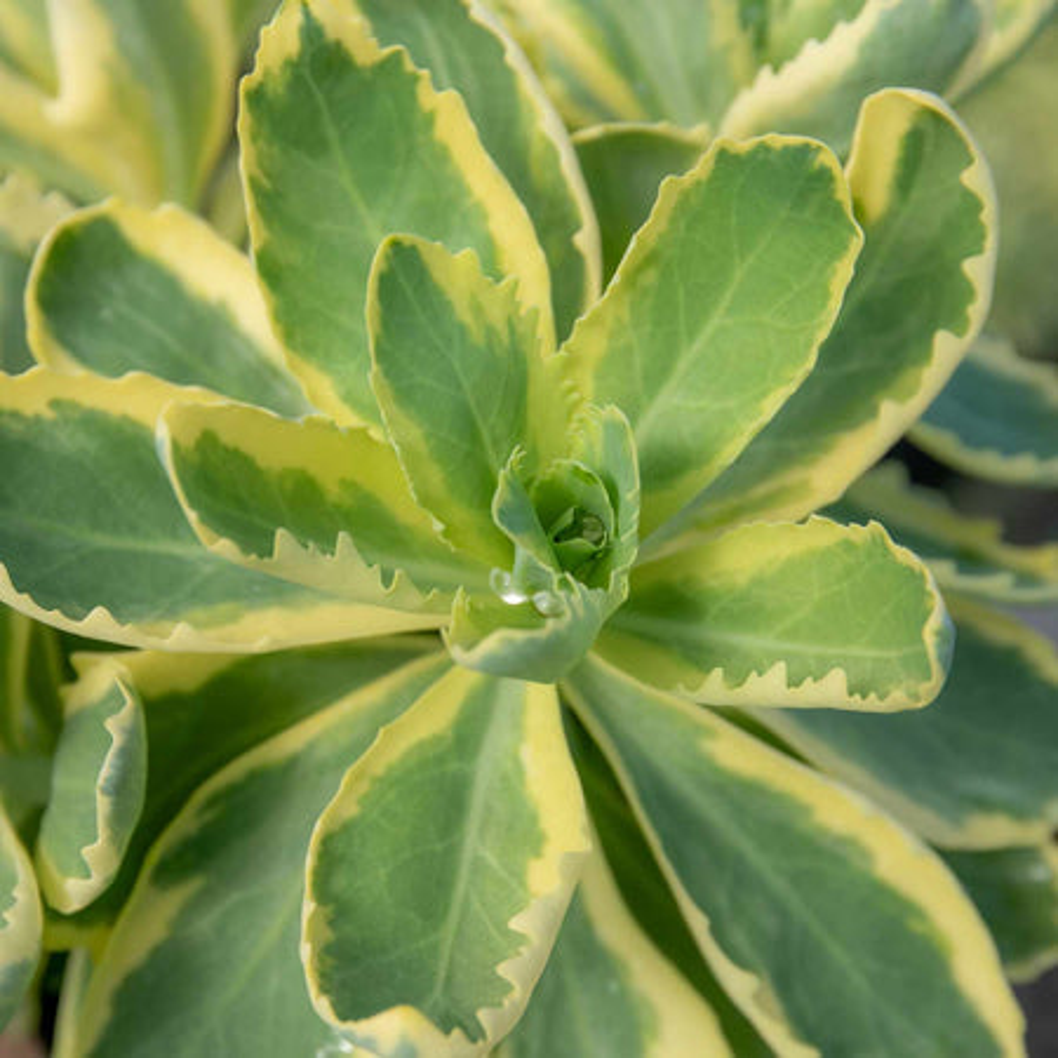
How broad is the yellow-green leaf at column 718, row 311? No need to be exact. Roughly 2 cm.
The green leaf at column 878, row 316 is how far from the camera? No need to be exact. It's about 20 cm away.
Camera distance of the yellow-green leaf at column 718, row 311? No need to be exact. Somewhere near 19 cm.
